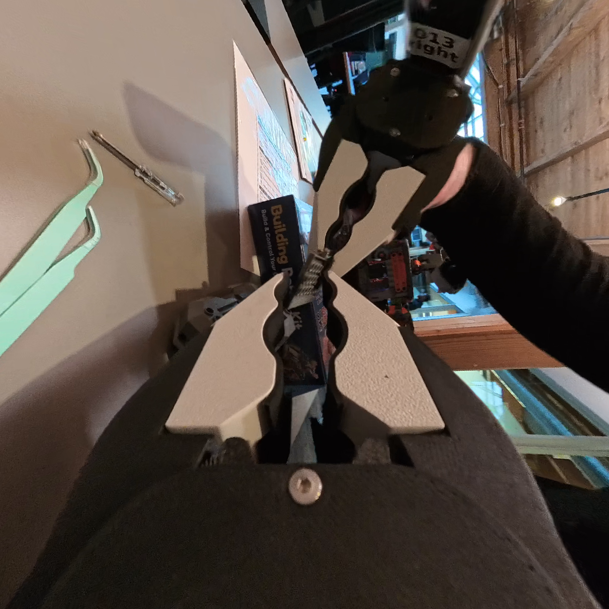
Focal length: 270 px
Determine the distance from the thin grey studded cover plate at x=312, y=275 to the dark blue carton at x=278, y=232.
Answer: 5.8 inches
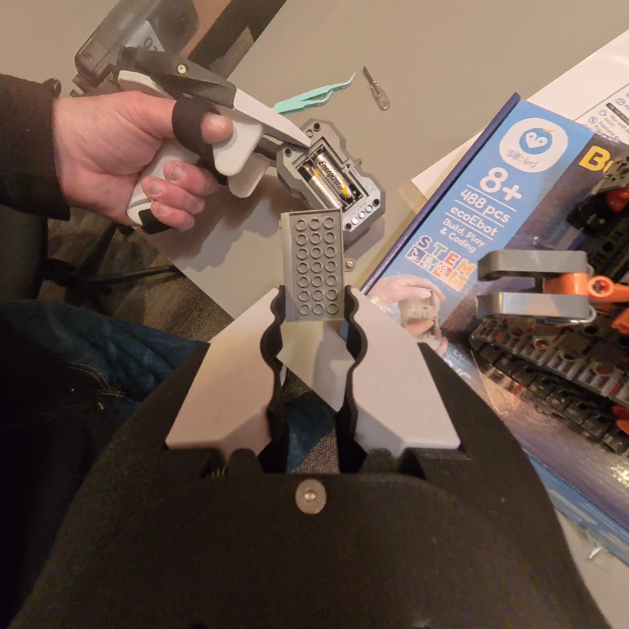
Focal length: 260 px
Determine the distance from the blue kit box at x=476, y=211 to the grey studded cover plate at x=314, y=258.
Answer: 5.7 inches
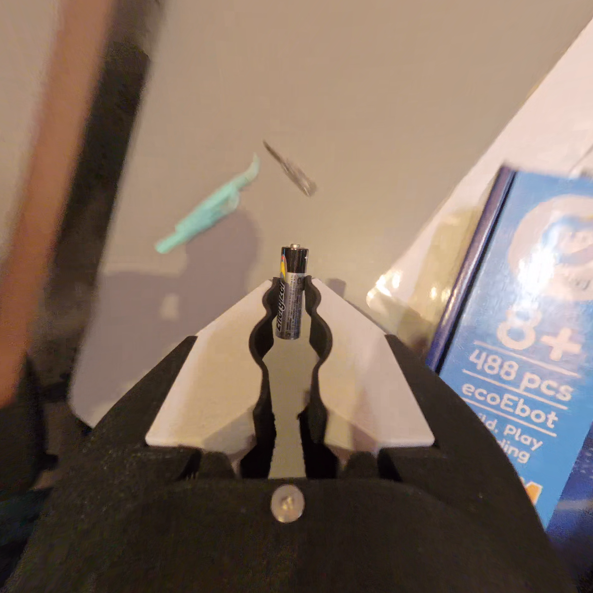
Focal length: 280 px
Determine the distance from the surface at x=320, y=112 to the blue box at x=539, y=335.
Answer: 8.3 inches
